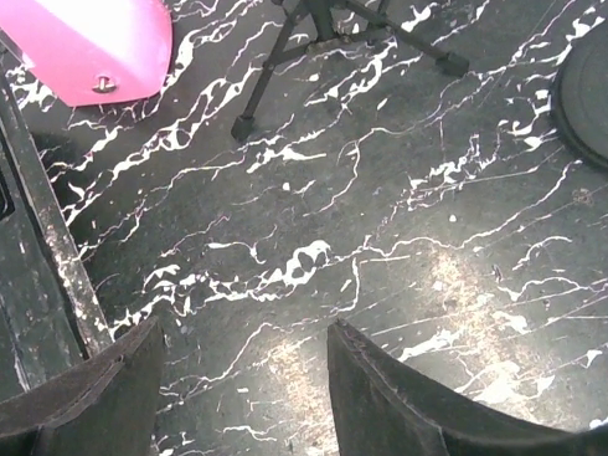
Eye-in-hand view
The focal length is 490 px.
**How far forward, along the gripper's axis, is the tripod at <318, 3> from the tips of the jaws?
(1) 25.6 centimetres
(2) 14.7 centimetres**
1

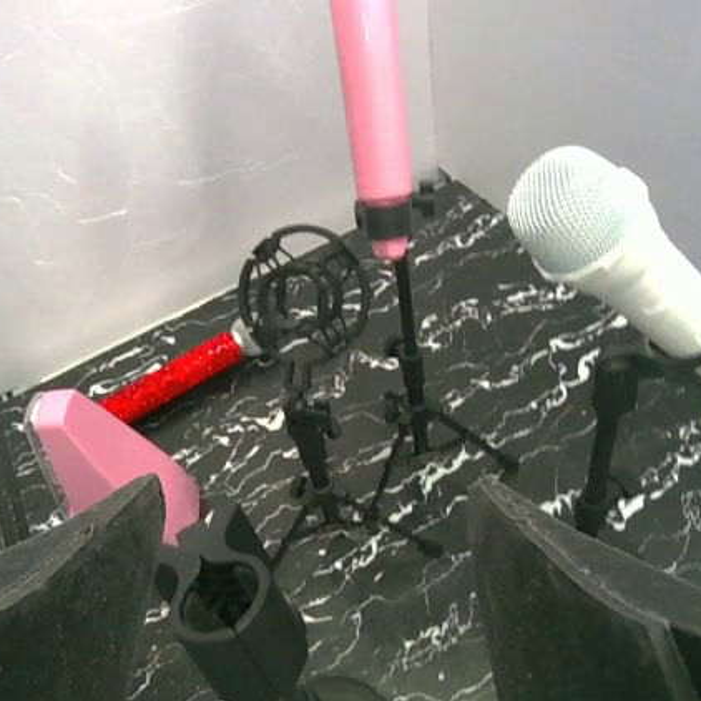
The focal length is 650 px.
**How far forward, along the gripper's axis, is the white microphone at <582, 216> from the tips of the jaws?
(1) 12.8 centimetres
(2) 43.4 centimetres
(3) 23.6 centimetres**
1

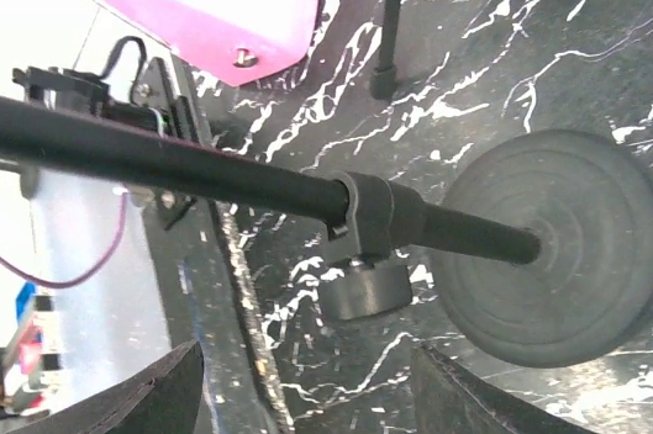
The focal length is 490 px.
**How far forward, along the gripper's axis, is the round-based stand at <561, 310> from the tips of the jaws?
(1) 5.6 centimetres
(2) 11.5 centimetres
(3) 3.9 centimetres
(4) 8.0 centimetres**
1

